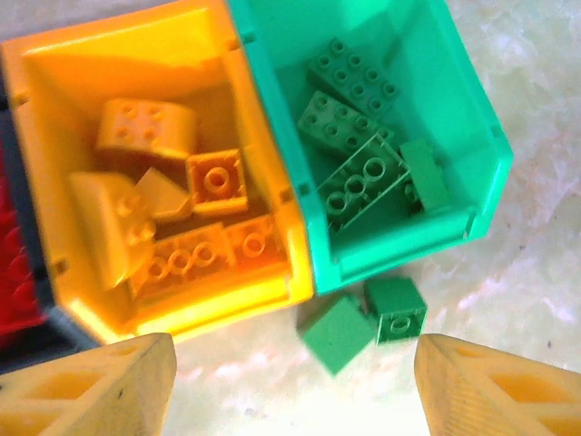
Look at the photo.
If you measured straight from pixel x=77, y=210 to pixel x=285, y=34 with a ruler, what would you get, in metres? Close to 0.169 m.
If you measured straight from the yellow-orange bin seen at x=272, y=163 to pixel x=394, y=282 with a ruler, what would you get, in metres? Close to 0.125 m.
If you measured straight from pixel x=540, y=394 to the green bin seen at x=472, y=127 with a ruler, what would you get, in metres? Close to 0.171 m.
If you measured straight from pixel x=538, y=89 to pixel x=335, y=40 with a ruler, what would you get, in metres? Close to 0.174 m.
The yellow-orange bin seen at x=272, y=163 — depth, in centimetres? Approximately 18.4 cm.
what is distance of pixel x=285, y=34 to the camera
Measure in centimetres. The depth is 23.7 cm.
